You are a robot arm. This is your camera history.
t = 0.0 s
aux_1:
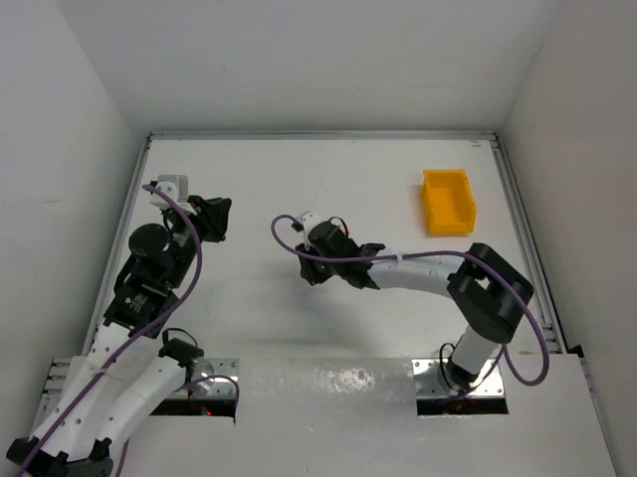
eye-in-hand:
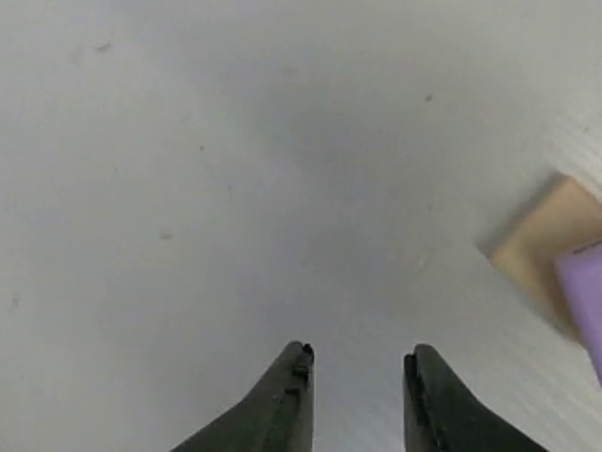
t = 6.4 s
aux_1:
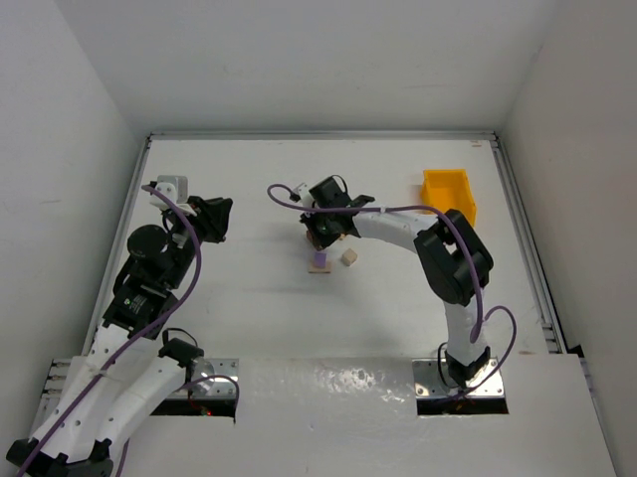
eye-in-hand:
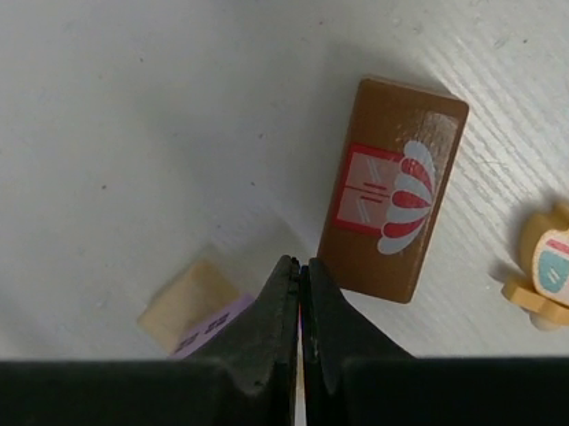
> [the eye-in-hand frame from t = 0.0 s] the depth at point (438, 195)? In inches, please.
7.9 inches
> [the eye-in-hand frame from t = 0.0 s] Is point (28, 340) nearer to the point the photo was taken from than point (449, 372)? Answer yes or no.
no
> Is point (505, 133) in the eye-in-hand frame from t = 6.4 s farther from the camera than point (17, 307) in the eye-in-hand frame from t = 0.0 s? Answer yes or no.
no
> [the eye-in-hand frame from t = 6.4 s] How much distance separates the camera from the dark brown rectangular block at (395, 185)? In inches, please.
5.7 inches
